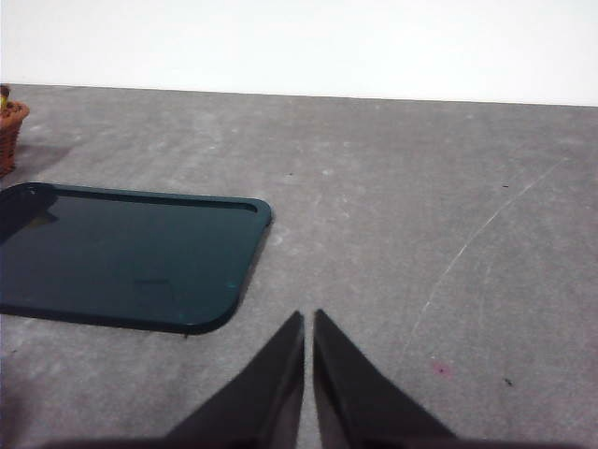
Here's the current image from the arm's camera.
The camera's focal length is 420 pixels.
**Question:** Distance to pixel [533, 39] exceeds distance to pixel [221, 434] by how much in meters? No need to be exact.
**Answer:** about 0.54 meters

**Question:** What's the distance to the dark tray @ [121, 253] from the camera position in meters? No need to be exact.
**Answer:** about 0.34 meters

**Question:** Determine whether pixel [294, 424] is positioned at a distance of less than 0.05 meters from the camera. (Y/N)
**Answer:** N

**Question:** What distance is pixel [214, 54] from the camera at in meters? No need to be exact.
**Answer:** about 0.68 meters

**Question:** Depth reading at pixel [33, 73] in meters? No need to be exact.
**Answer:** about 0.73 meters

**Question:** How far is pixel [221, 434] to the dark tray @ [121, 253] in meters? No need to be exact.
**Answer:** about 0.30 meters

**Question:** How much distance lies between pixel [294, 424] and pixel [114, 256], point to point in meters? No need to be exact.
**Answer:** about 0.28 meters

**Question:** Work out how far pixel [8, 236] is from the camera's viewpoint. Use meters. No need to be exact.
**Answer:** about 0.36 meters

